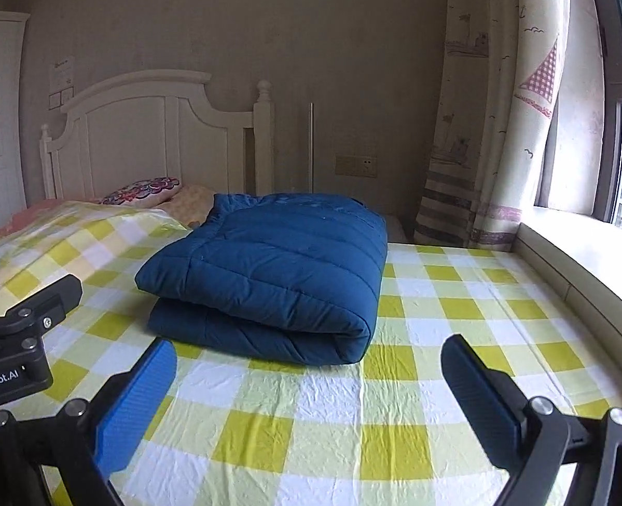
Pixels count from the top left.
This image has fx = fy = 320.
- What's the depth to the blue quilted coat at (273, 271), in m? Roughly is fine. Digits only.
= 0.29
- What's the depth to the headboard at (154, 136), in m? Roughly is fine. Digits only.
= 1.24
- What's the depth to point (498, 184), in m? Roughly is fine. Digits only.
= 0.55
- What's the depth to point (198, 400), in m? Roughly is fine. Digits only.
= 0.25
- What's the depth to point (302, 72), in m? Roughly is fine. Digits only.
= 1.11
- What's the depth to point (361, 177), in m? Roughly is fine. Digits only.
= 1.24
